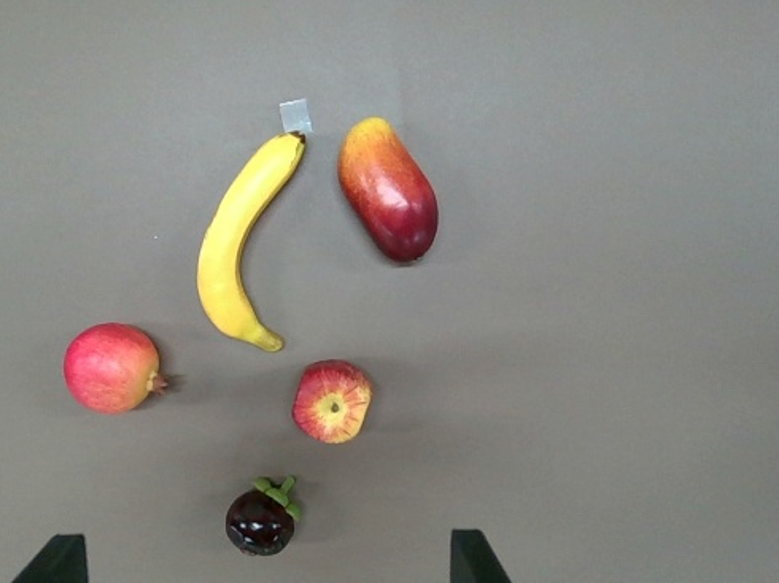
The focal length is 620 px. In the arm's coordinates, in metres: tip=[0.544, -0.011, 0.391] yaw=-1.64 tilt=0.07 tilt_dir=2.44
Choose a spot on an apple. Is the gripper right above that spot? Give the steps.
Apple: at (333, 393)
Going straight down, the gripper lands at: (318, 319)
Gap right in the image ≈ 0.013 m
Gap up in the image ≈ -0.050 m
Image right, in the arm's axes = (cos(yaw), sin(yaw)) = (cos(-1.64), sin(-1.64)) = (-0.069, -0.998)
Image up, in the arm's axes = (-sin(yaw), cos(yaw)) = (0.998, -0.069)
Move = gap right · image right + gap up · image up = 0.013 · (-0.069, -0.998) + (-0.050) · (0.998, -0.069) = (-0.051, -0.010) m
Target = tip + move = (0.544, -0.011) + (-0.051, -0.010) = (0.493, -0.021) m
Length of the move = √((-0.051)² + (-0.010)²) = 0.052 m
Lined up (within 0.02 m)? 0.052 ≥ 0.02, so no
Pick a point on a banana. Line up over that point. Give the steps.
Banana: at (228, 305)
Going straight down, the gripper lands at: (318, 319)
Gap right in the image ≈ -0.075 m
Gap up in the image ≈ 0.018 m
Image right, in the arm's axes = (cos(yaw), sin(yaw)) = (cos(-1.64), sin(-1.64)) = (-0.069, -0.998)
Image up, in the arm's axes = (-sin(yaw), cos(yaw)) = (0.998, -0.069)
Move = gap right · image right + gap up · image up = -0.075 · (-0.069, -0.998) + 0.018 · (0.998, -0.069) = (0.023, 0.074) m
Target = tip + move = (0.544, -0.011) + (0.023, 0.074) = (0.567, 0.063) m
Length of the move = √(0.023² + 0.074²) = 0.077 m
Already lined up (within 0.02 m)? 0.077 ≥ 0.02, so no
